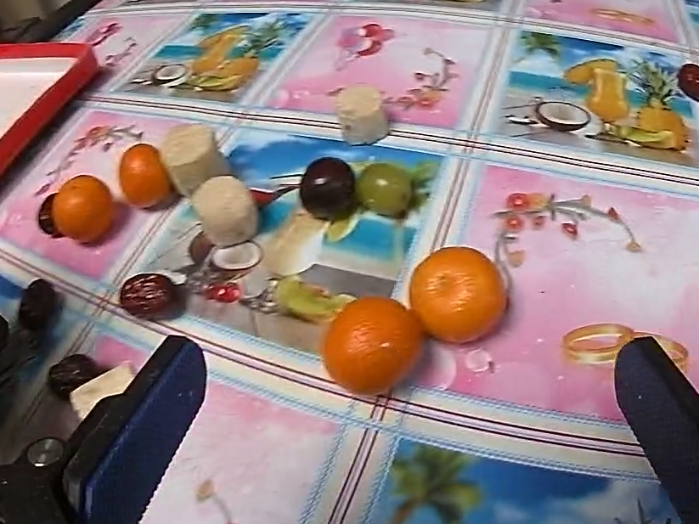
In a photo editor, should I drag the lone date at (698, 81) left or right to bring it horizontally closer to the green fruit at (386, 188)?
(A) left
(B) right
A
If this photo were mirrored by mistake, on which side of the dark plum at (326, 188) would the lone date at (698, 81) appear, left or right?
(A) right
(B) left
B
